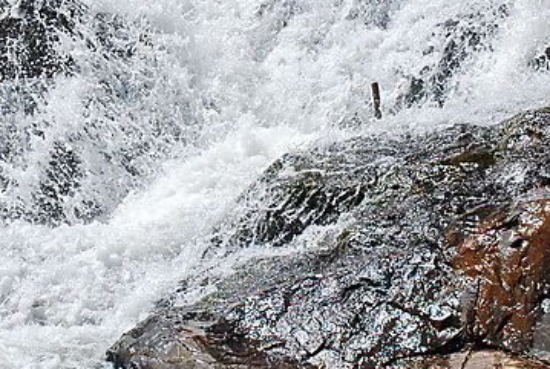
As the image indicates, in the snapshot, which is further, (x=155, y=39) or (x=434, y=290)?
(x=155, y=39)

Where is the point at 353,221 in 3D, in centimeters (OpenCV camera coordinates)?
(54, 26, 688)

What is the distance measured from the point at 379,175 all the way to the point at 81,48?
4145 millimetres

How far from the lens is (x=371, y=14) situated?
1048cm

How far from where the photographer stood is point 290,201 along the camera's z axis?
291 inches

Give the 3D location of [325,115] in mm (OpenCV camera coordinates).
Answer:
(489, -676, 9560)

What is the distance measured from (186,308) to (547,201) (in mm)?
2463

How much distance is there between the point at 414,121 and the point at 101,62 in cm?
337

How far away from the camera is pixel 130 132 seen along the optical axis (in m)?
9.58

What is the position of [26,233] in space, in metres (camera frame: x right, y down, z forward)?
(-2.26, 0.45, 8.69)

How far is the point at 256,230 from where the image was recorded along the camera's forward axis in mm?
7374

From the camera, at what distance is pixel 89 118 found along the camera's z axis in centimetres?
954

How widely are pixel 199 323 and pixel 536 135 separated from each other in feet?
9.25

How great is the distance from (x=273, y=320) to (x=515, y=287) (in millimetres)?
1479

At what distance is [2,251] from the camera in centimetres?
834

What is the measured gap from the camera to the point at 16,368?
660 cm

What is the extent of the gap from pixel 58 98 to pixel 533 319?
5.68m

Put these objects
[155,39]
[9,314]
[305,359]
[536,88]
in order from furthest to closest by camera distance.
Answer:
[155,39] > [536,88] > [9,314] > [305,359]

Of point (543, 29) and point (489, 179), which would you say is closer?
point (489, 179)

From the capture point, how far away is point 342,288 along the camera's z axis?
20.4ft

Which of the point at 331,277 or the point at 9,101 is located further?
the point at 9,101

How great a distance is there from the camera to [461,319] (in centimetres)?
577

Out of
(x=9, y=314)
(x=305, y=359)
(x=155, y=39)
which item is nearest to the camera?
(x=305, y=359)
